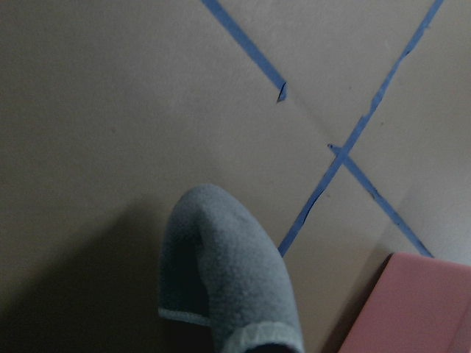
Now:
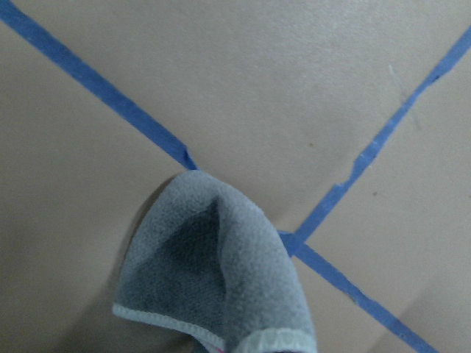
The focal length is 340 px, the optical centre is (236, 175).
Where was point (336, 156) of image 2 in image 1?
[362, 97]
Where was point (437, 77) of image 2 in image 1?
[408, 52]
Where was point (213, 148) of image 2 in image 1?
[300, 84]
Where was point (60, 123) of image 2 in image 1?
[214, 57]
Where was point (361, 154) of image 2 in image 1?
[374, 97]
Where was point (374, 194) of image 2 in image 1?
[382, 124]
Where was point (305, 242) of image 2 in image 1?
[348, 154]
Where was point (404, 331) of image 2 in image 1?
[399, 221]
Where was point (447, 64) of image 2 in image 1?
[412, 45]
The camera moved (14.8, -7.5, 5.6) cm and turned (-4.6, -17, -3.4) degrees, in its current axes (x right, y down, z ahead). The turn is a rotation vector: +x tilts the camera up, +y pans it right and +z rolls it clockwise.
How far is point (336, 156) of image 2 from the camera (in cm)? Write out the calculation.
Match in image 1: (362, 97)
Lens distortion: small
With the camera's turn undone = (362, 97) rotated by (4.6, 17, 3.4) degrees = (507, 63)
Shift in x = 507 − 336 = 171 px
Pixels from centre = 507 − 236 = 271 px
Depth = (focal length × move right − pixels from centre × move ahead) ÷ shift = (340 × 14.8 − 271 × 5.6) ÷ 171 = (5032 − 1517.6) ÷ 171 = 3514.4 ÷ 171 = 20.6 cm
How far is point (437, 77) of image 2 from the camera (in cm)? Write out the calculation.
Match in image 1: (408, 52)
Lens distortion: small
With the camera's turn undone = (408, 52) rotated by (4.6, 17, 3.4) degrees = (584, 2)
Shift in x = 584 − 437 = 147 px
Pixels from centre = 584 − 236 = 348 px
Depth = (focal length × move right − pixels from centre × move ahead) ÷ shift = (340 × 14.8 − 348 × 5.6) ÷ 147 = (5032 − 1948.8) ÷ 147 = 3083.2 ÷ 147 = 21.0 cm
